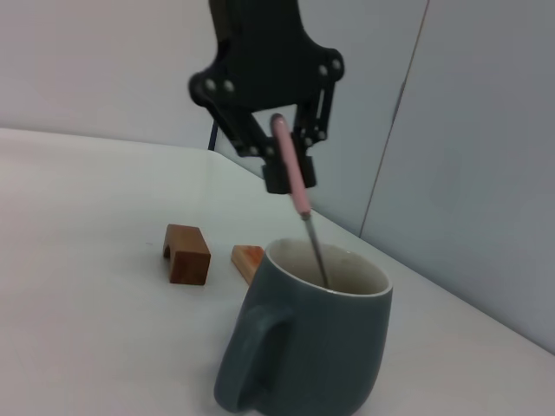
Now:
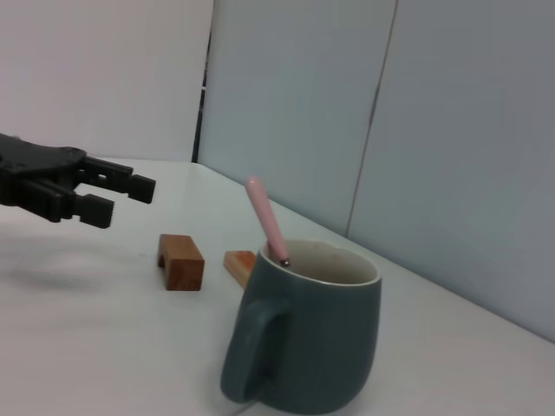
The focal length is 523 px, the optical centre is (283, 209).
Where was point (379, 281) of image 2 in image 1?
[390, 291]
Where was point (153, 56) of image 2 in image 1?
[175, 40]
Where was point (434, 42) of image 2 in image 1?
[466, 40]
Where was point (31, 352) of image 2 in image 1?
[23, 340]
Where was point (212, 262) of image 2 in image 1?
[219, 256]
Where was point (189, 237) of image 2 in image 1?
[197, 229]
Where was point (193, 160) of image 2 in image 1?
[210, 148]
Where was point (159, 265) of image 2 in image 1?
[165, 256]
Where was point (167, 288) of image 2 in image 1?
[171, 280]
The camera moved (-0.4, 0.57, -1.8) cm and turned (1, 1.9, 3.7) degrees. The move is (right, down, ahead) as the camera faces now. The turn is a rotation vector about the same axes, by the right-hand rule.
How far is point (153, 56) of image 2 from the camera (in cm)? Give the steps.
In image 1: (175, 40)
Lens distortion: small
With the camera's turn undone = (175, 40) rotated by (-1, -1.9, -3.7) degrees = (147, 57)
Disparity in x = 147 − 153 = -6 px, too small to triangulate
Estimated depth ≈ 86.8 cm
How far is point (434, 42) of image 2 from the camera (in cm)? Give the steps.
In image 1: (466, 40)
Lens distortion: small
With the camera's turn undone = (466, 40) rotated by (-1, -1.9, -3.7) degrees = (435, 41)
Disparity in x = 435 − 434 = 1 px, too small to triangulate
Estimated depth ≈ 58.2 cm
